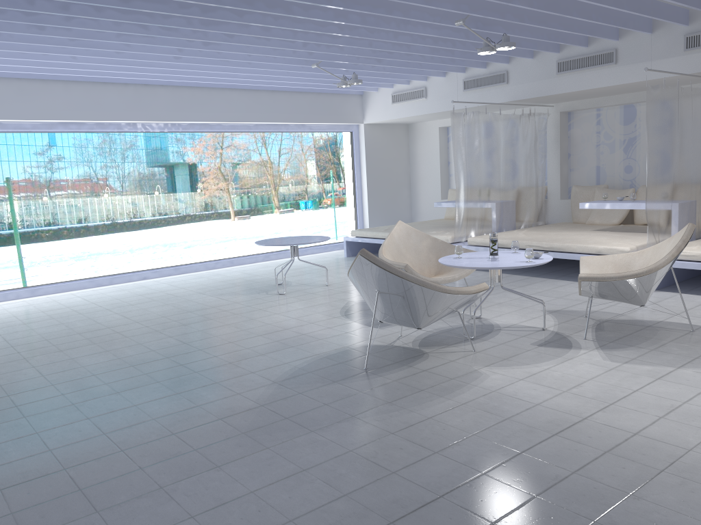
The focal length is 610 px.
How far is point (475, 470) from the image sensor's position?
8.05ft

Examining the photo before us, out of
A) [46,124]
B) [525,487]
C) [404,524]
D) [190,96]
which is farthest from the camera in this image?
[190,96]

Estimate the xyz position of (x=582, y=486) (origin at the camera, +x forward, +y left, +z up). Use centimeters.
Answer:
(229, -88, -85)

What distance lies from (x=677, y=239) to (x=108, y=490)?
383 cm

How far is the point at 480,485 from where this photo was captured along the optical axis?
7.66 feet

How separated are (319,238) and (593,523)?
4883 millimetres

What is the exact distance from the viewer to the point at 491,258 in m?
4.51

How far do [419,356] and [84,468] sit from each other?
212 cm

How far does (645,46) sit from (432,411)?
16.6ft

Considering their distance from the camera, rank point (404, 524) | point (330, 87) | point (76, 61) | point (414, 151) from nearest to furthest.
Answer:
1. point (404, 524)
2. point (76, 61)
3. point (330, 87)
4. point (414, 151)

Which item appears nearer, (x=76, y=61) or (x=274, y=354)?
(x=274, y=354)

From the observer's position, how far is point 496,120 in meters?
7.46

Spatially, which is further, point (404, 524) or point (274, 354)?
point (274, 354)

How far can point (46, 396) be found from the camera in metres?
3.61

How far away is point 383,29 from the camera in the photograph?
17.5 feet

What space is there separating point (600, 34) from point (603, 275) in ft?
11.2

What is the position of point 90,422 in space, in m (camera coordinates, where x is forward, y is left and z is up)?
(3.18, 1.36, -0.84)

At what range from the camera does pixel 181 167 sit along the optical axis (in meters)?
9.76

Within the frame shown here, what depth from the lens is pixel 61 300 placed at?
6736mm

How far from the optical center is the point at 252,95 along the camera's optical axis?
8.48m

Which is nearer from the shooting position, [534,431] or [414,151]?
[534,431]

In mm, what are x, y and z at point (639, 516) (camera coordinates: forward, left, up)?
(2077, -987, -870)

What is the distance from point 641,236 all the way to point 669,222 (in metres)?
0.49
